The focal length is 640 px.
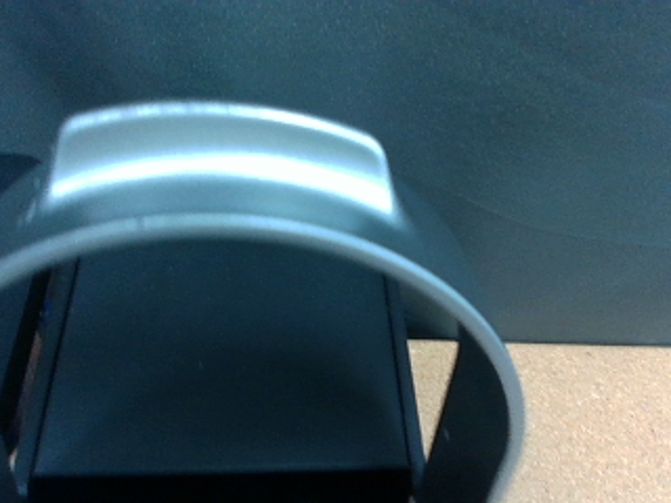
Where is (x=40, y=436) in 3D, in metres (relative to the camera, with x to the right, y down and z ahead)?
(-0.089, 0.054, 0.188)

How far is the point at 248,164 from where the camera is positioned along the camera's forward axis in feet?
0.319

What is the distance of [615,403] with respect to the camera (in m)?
0.570

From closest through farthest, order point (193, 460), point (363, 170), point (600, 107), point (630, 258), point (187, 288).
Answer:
1. point (363, 170)
2. point (193, 460)
3. point (187, 288)
4. point (600, 107)
5. point (630, 258)

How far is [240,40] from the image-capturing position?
326 mm

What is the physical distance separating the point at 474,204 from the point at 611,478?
10.65 inches

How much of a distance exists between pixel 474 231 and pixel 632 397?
0.250 m

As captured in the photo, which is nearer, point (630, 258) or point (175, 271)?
point (175, 271)

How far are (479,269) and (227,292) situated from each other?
0.302 m

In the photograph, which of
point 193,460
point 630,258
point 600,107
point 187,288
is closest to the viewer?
point 193,460

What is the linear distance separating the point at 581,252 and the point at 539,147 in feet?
0.375

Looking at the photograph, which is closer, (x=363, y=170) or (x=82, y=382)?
(x=363, y=170)

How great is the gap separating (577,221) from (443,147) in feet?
0.338

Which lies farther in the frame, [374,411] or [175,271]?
[175,271]

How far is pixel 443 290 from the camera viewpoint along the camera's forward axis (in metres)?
0.103

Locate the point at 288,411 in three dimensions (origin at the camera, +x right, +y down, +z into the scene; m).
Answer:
(-0.018, 0.051, 0.203)

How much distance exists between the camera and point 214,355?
0.211 meters

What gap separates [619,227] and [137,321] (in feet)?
1.067

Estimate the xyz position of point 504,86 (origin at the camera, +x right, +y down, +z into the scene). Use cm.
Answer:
(8.5, -8.8, 34.6)

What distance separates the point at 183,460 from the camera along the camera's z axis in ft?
0.621

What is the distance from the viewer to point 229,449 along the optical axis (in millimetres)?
193

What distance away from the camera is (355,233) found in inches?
3.85

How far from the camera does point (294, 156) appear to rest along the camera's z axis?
99 millimetres
